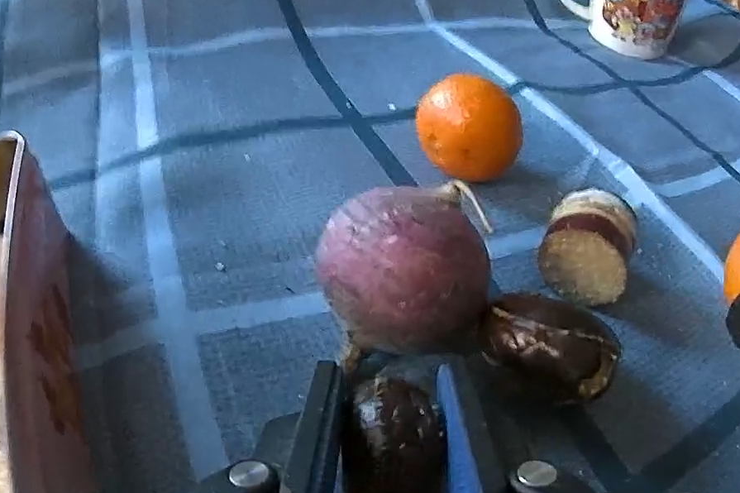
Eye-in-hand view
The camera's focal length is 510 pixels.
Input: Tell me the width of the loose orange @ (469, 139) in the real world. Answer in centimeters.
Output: 4.7 centimeters
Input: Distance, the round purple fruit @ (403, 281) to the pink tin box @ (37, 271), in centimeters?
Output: 11.3 centimeters
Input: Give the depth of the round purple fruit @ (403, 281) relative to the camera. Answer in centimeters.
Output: 12.8 centimeters
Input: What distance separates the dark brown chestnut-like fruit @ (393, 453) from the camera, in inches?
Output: 4.0 inches
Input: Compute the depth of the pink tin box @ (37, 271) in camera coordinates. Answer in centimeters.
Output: 13.2 centimeters
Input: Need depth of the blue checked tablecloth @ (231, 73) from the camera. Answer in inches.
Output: 10.7 inches
